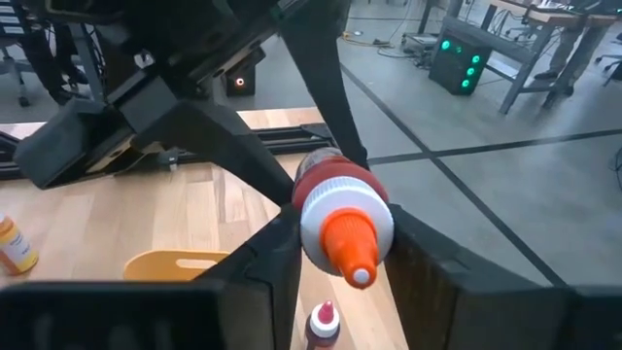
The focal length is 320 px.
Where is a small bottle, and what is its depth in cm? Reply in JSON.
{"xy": [323, 320], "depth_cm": 29.7}
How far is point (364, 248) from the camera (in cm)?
8.0
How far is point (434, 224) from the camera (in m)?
1.717
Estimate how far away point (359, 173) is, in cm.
10.9
